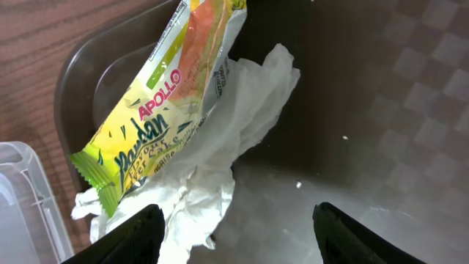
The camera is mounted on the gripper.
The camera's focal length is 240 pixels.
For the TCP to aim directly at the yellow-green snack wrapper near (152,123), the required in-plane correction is 4.2 cm to the left and 2.3 cm up.
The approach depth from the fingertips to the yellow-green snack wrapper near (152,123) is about 4.1 cm.
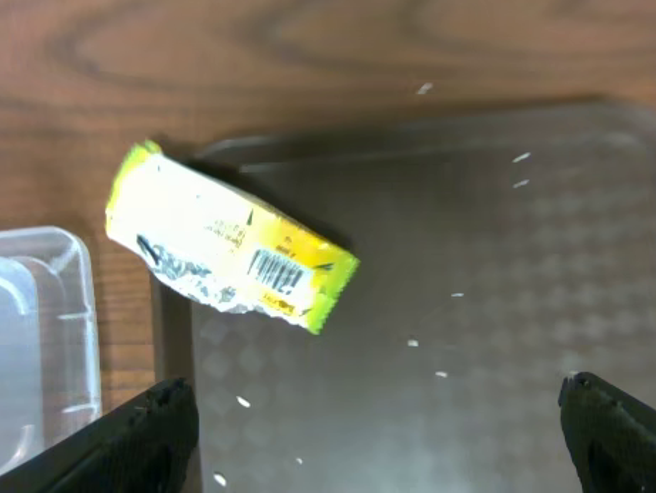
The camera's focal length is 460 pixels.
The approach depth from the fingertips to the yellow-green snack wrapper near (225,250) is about 12.7 cm.
